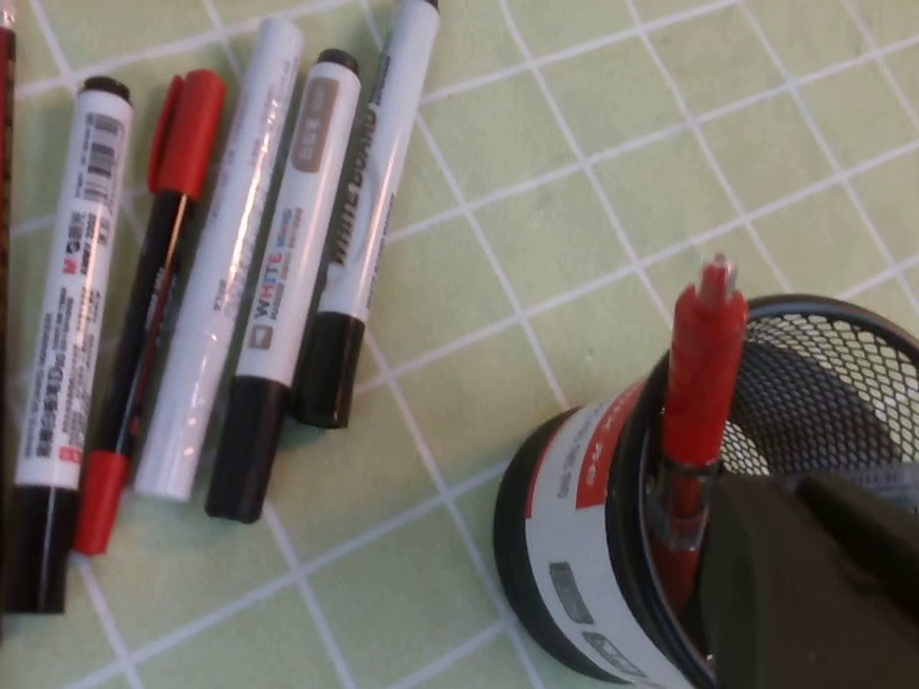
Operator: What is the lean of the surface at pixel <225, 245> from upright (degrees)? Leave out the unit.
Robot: 87
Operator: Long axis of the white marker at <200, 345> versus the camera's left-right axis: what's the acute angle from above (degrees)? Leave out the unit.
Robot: 81
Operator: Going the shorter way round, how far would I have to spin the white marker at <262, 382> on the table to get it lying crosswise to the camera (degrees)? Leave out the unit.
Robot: 80
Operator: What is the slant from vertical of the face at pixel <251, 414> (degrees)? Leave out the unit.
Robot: 81
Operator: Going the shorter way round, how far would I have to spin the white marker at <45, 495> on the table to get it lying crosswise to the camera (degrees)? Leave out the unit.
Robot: 89
